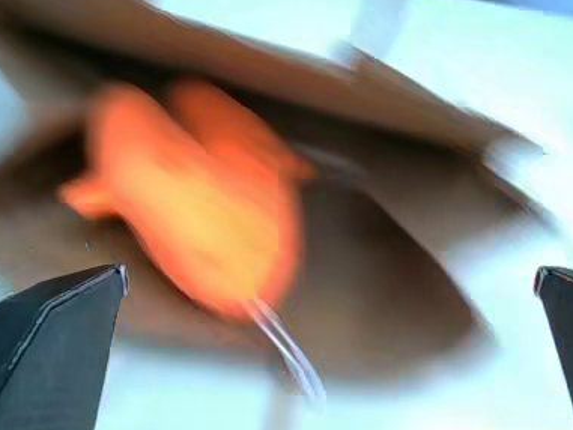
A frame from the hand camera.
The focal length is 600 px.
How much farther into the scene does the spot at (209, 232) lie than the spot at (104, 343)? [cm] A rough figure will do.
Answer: 12
